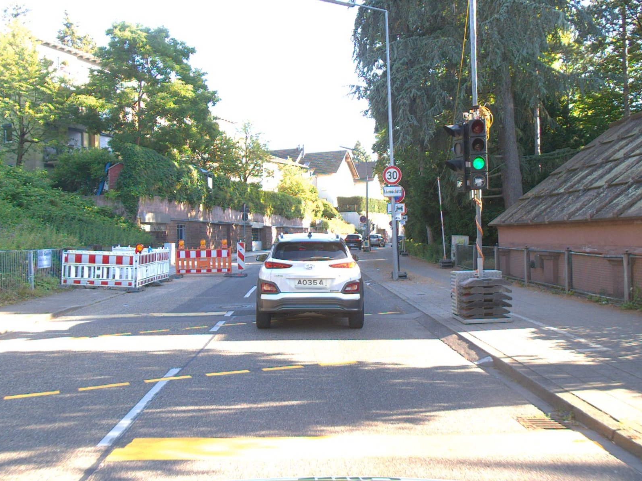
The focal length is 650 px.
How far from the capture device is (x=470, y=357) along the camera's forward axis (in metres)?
8.33

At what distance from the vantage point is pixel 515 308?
40.4ft

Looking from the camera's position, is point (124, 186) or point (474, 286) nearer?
point (474, 286)

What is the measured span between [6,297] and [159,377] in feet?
32.2

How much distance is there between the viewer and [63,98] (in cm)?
4247

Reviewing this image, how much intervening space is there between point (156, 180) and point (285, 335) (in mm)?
29254

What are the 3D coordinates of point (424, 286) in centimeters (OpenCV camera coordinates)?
(286, 121, 1794)

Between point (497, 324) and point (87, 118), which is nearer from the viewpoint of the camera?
point (497, 324)

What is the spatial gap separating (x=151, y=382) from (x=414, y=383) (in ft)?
9.27

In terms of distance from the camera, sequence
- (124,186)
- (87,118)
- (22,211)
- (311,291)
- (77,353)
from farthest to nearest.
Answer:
1. (87,118)
2. (124,186)
3. (22,211)
4. (311,291)
5. (77,353)

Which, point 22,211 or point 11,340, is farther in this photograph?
point 22,211

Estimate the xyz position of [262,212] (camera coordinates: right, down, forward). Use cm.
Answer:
(-598, -276, 6584)

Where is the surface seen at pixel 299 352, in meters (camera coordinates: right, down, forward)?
(-0.28, 1.44, 8.75)

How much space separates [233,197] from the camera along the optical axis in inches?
2182

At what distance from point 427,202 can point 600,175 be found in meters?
12.5

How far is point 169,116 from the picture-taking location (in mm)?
41213

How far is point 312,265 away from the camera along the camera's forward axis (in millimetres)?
10061

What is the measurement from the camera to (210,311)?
13843 mm

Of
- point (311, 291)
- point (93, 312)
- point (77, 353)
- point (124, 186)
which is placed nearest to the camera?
point (77, 353)

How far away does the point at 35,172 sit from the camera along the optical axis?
129 ft

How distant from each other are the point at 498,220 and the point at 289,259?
45.7 ft

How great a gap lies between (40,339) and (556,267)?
13.6m

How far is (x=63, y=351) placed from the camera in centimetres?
927
